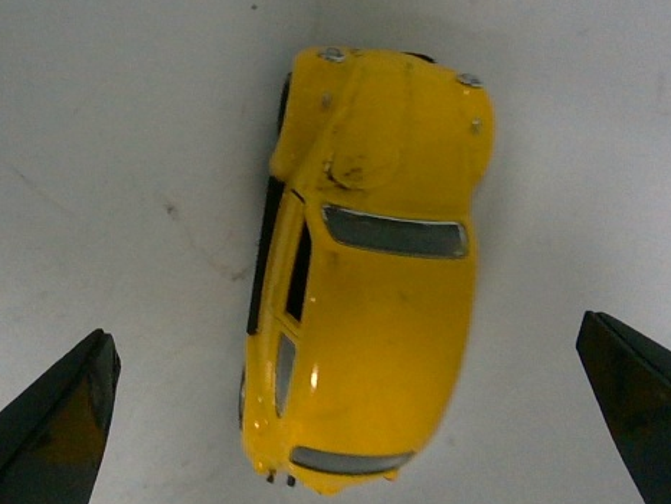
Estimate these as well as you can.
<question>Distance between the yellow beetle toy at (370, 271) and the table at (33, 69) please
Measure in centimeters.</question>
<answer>~8.7 cm</answer>
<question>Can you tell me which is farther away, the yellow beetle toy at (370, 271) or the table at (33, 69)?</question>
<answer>the table</answer>
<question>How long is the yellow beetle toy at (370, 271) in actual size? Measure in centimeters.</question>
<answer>~9.2 cm</answer>
